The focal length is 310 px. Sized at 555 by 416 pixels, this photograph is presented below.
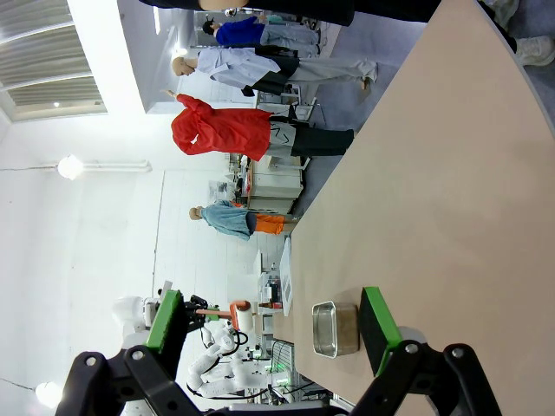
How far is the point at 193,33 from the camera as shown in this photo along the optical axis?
421.9cm

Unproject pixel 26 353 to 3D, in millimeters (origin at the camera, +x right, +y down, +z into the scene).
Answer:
(-3739, 2066, 3224)

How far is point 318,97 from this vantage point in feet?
12.884

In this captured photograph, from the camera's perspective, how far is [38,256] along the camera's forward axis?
149.91 inches

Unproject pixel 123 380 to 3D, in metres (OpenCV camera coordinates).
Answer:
(-0.053, 0.057, 0.087)

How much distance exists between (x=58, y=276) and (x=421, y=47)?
510.0 centimetres

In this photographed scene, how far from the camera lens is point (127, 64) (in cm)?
293.0

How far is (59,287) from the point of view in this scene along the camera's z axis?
3825 mm

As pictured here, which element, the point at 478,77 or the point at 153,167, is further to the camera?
the point at 153,167

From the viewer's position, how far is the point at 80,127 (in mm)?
3712

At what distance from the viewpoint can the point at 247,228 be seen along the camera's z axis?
14.311 ft

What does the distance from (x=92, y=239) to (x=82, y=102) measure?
6.792 feet

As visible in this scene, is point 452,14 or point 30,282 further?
point 30,282

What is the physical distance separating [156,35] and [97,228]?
299.0 cm

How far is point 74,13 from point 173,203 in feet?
11.113

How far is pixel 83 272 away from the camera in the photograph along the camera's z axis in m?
4.061

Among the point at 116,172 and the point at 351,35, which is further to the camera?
the point at 116,172

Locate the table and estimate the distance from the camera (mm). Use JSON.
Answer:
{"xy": [433, 172], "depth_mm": 410}
